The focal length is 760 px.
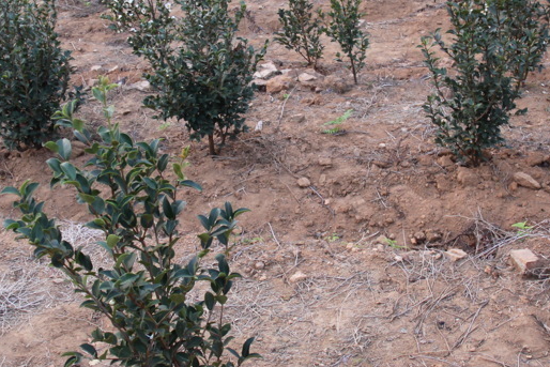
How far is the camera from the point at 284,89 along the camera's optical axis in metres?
6.50

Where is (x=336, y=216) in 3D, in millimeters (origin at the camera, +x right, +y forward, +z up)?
(371, 4661, -194)

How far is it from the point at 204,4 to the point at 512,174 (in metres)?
2.40

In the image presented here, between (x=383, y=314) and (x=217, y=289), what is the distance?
1.64 meters

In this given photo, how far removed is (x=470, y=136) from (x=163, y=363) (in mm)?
2921

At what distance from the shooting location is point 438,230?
14.5 feet

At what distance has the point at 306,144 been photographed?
5.40 meters

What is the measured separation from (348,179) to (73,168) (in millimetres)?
2979

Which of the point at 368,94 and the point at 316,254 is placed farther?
the point at 368,94

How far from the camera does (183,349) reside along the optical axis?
2634 mm

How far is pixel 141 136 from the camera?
19.0ft

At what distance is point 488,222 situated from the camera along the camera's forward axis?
440cm

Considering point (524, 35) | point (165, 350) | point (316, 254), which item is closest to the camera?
point (165, 350)

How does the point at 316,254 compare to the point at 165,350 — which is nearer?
the point at 165,350

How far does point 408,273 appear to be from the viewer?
160 inches

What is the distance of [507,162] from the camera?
4.91 m

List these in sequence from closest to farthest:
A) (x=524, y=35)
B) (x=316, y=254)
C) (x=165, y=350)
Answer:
(x=165, y=350)
(x=316, y=254)
(x=524, y=35)

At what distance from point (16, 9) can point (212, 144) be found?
5.90 ft

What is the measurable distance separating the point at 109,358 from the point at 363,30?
229 inches

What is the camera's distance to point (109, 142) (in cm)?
234

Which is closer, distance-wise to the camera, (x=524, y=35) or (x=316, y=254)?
(x=316, y=254)

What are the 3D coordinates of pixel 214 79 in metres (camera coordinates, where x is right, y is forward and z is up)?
(-0.41, 5.17, 0.71)

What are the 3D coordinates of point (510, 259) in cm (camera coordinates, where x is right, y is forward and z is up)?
(124, 407, -39)
